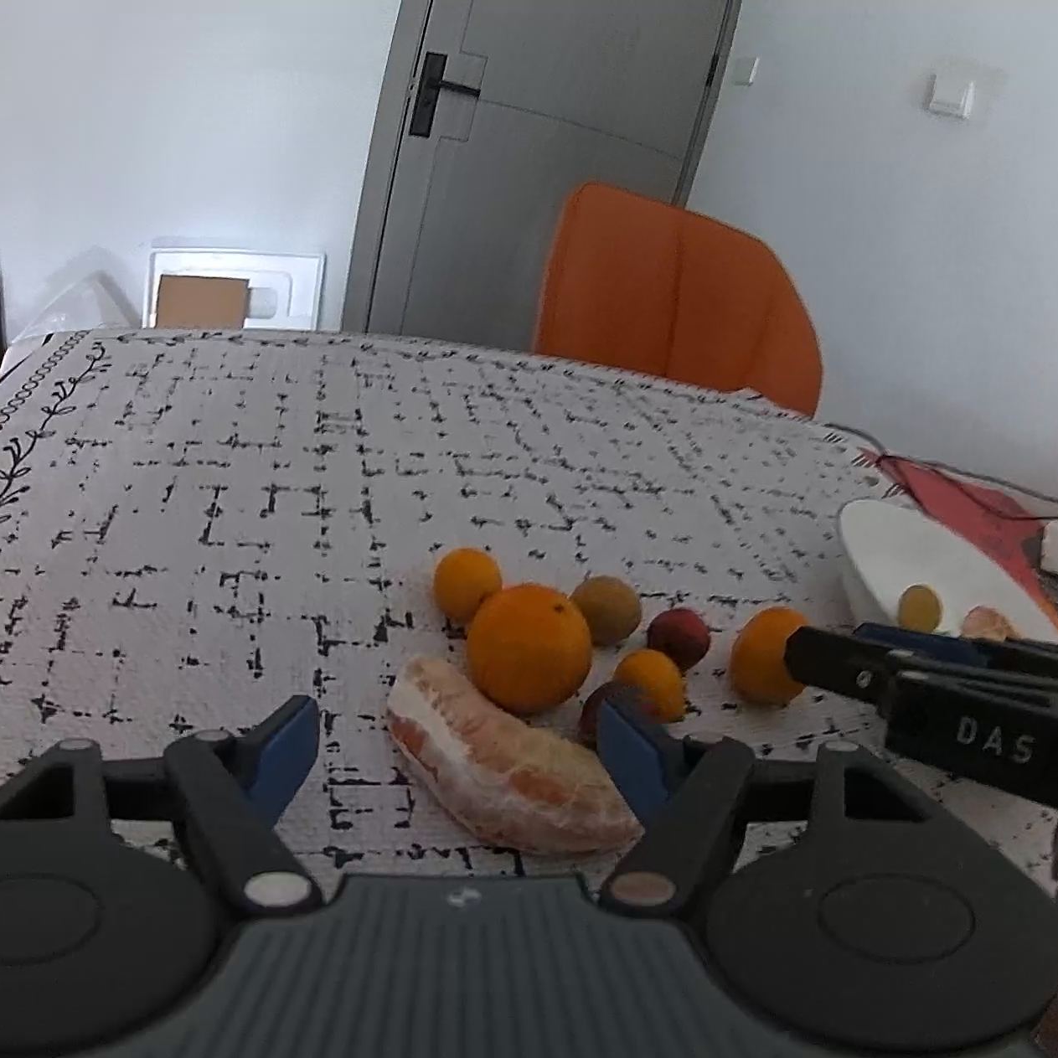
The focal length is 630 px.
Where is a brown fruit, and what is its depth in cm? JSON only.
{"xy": [614, 610], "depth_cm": 22.5}
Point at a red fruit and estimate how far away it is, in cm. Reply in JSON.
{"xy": [678, 633], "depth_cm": 22.2}
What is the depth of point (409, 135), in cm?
129.4
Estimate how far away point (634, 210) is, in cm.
68.3
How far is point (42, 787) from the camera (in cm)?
7.4
